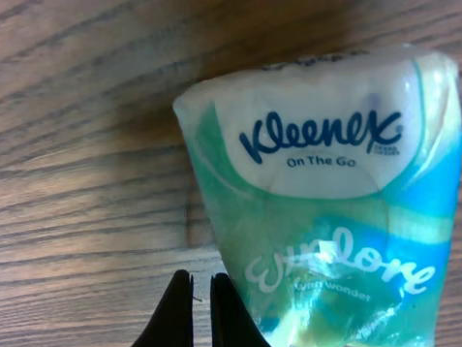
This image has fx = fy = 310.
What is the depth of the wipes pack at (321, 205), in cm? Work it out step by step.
Real size ~ 5.3 cm
Opposite edges: (210, 216), (456, 192)
Apparent size = sqrt((456 - 210)**2 + (216 - 192)**2) = 247 px
Depth = focal length * real size / apparent size = 310 * 5.3 / 247 = 6.7 cm
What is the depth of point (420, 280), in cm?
7.1
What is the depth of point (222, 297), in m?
0.074
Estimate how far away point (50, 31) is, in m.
0.078
